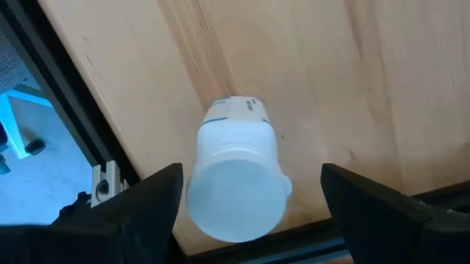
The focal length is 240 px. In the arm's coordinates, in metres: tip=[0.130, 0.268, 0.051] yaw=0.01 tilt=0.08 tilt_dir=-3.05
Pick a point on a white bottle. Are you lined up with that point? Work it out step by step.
White bottle: at (240, 187)
Spot straight below the gripper: (257, 172)
Error right in the image: about -0.006 m
Error up in the image: about 0.006 m (measured in the arm's xy plane; from this camera angle, the point appears below the landing spot)
Image right, in the arm's axes = (cos(yaw), sin(yaw)) = (cos(0.01), sin(0.01)) = (1.000, 0.010)
Image up, in the arm's axes = (-sin(yaw), cos(yaw)) = (-0.010, 1.000)
Move = error right * image right + error up * image up = -0.006 * (1.000, 0.010) + 0.006 * (-0.010, 1.000) = (-0.006, 0.006) m
Goal = tip + move = (0.130, 0.268) + (-0.006, 0.006) = (0.124, 0.274) m
Length of the move = sqrt((-0.006)^2 + 0.006^2) = 0.008 m
Lined up (within 0.02 m)? 0.008 < 0.02, so yes
